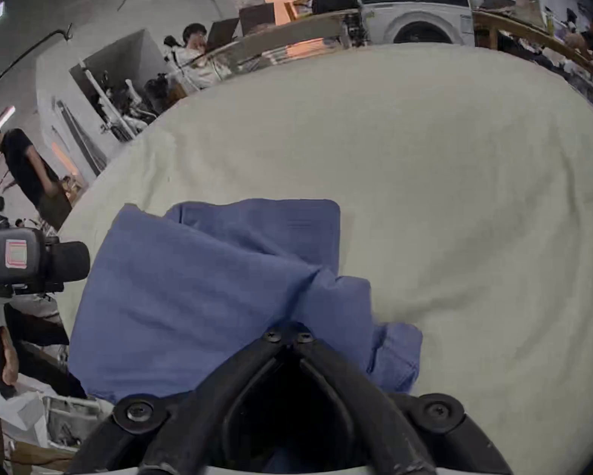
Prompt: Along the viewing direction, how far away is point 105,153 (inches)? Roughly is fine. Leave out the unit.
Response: 96

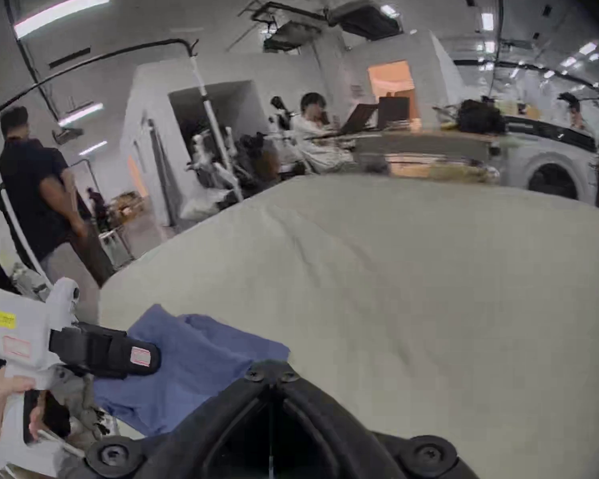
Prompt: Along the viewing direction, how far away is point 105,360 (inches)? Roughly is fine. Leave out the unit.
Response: 6

